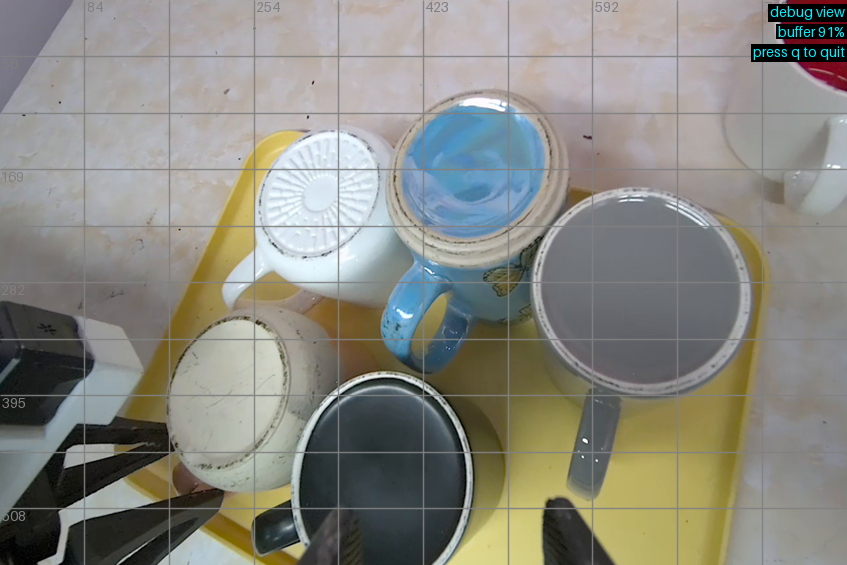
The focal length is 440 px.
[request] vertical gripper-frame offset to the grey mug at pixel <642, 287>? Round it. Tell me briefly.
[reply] I'd say 1 cm up.
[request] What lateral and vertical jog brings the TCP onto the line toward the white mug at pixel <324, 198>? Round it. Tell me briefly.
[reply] Just 7 cm left and 1 cm up.
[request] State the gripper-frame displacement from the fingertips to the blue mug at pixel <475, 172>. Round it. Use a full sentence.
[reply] The move is 1 cm right, 4 cm up and 13 cm forward.
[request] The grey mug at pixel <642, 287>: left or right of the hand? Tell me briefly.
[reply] The grey mug at pixel <642, 287>? right.
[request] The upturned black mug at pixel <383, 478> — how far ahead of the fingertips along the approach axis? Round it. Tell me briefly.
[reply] Approx. 7 cm.
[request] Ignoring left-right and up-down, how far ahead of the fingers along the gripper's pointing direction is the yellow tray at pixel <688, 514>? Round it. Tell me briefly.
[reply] 9 cm in the pointing direction.
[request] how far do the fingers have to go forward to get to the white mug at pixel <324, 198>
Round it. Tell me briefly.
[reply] 17 cm ahead.
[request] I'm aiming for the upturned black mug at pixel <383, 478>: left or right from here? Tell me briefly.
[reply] Left, I think.
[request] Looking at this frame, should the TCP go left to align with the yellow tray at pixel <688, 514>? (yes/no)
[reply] No
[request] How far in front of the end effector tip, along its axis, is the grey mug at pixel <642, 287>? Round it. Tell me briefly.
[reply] Around 8 cm forward.
